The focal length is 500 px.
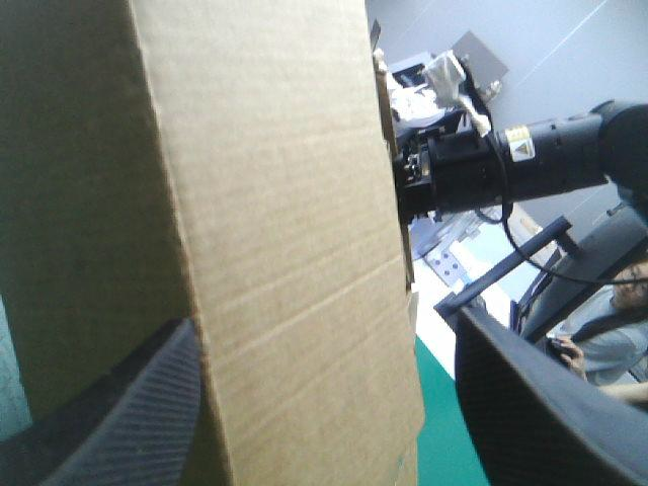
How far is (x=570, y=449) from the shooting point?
0.069 meters

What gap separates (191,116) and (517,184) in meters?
0.366

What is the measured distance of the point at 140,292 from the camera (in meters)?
0.122

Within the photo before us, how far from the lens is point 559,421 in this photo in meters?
0.072

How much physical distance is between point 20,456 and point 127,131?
2.74 inches

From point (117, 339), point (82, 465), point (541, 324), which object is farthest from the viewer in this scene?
point (541, 324)

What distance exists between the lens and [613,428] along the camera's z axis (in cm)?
6.9

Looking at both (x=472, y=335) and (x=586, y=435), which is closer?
(x=586, y=435)

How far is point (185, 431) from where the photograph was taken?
0.108 meters

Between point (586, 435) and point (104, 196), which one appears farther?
point (104, 196)

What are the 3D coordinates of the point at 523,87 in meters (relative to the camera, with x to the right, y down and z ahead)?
(1.063, -0.685, 2.637)

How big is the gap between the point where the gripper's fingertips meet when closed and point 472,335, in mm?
34

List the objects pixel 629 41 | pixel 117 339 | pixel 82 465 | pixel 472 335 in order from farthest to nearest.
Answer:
pixel 629 41 > pixel 117 339 > pixel 472 335 > pixel 82 465

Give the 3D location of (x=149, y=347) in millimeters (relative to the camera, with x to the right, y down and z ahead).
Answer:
(-34, 26, 100)

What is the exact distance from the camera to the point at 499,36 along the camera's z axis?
2664mm

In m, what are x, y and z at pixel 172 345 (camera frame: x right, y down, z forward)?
(-0.030, 0.026, 0.101)

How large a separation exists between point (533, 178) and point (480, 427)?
1.174ft

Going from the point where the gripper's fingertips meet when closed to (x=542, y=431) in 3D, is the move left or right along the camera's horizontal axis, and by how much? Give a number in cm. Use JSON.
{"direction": "right", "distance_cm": 3.2}

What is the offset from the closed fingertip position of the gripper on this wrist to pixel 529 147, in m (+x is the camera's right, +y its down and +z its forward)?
(0.172, -0.091, 0.300)

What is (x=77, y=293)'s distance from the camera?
0.442ft

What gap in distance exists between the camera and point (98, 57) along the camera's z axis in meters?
0.114

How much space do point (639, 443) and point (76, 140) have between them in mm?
125

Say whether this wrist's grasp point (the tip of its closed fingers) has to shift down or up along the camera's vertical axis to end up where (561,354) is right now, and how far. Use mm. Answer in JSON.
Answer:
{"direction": "down", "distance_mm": 402}

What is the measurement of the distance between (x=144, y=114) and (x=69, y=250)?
0.047 m

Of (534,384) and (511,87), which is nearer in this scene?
(534,384)

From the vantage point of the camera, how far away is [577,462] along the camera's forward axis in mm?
66
